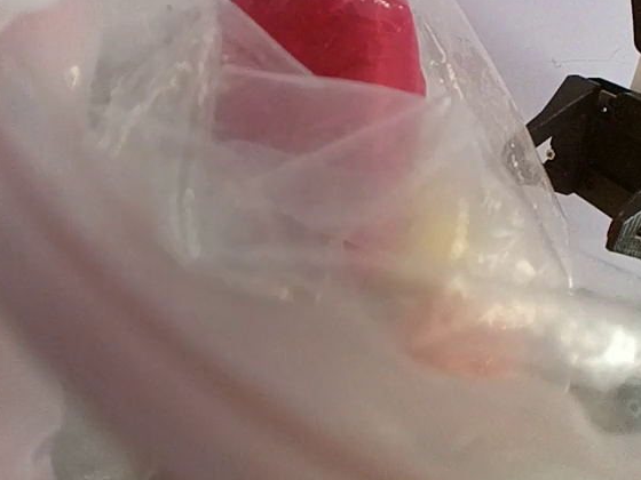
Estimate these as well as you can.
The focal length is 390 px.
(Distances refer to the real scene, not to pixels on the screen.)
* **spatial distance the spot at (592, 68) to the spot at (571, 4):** 4 inches
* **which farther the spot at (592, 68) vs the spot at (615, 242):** the spot at (592, 68)
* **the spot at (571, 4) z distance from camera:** 17 inches
